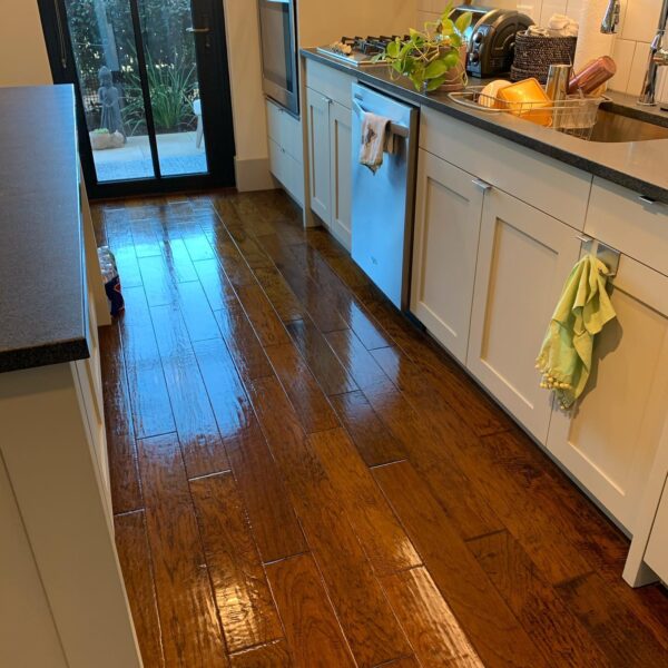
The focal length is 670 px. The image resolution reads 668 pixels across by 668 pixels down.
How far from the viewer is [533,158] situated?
1737 mm

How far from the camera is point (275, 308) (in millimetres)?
2898

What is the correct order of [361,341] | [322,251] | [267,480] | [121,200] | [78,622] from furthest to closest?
[121,200]
[322,251]
[361,341]
[267,480]
[78,622]

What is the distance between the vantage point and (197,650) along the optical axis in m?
1.46

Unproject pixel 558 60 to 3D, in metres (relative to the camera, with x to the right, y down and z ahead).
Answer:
(0.76, -0.93, 2.28)

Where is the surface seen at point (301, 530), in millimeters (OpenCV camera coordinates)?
(-86, 517, 1762)

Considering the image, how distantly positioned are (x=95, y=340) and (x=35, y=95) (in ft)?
3.61

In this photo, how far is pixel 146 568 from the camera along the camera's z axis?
5.44 feet

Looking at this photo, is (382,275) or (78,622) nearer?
(78,622)

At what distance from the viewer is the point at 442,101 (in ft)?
7.09

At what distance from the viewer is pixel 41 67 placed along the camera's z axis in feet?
12.3

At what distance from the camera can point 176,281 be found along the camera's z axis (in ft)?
10.4

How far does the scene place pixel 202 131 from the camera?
438 cm

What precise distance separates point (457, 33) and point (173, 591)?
1.92 meters

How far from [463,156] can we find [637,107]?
558 mm

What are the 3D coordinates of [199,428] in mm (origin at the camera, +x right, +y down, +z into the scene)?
(-431, 302, 2150)

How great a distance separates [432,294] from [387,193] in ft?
1.49

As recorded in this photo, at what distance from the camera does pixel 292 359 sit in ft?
8.29

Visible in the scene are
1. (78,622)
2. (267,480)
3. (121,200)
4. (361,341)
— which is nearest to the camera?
(78,622)

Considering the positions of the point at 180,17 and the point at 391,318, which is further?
the point at 180,17

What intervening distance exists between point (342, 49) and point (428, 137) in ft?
3.49

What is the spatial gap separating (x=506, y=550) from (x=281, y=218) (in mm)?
2696
